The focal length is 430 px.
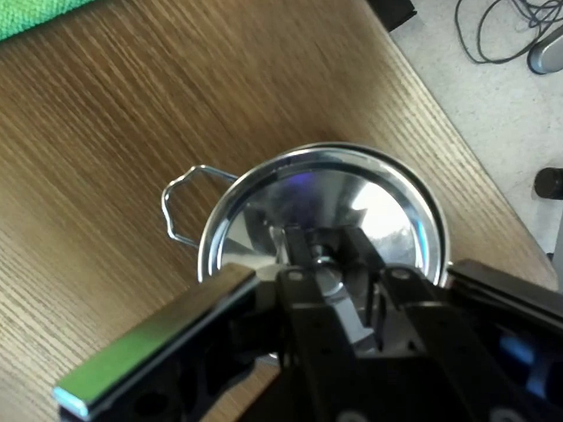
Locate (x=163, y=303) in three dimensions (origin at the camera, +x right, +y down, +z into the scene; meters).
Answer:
(-0.060, 0.047, 0.216)

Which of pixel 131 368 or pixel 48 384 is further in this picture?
pixel 48 384

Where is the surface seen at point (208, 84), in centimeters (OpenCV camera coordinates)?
(-3.3, -5.7, 19.2)

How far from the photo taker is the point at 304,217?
192 mm

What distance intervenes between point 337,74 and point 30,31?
13.6 centimetres

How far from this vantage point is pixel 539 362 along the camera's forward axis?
0.364 ft

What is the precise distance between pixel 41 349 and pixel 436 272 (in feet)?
0.663

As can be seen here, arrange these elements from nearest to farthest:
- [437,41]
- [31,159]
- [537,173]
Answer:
[31,159]
[437,41]
[537,173]

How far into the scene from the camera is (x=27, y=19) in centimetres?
17.6

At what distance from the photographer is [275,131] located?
7.85 inches

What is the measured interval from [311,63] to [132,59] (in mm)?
79

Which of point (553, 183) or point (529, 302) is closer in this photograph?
point (529, 302)

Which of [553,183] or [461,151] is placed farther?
[553,183]

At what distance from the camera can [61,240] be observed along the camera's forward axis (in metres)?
0.205

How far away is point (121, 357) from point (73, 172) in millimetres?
134

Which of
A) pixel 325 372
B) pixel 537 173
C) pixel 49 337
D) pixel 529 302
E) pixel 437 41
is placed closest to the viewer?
pixel 325 372

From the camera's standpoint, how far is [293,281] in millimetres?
128

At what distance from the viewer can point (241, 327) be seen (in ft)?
0.355

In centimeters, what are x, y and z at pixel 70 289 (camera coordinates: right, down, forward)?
(-10.7, 4.0, 21.2)

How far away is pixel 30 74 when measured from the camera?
0.186m

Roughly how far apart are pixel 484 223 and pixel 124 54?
0.187 m

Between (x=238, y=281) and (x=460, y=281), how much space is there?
0.064m

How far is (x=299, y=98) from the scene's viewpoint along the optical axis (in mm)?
196
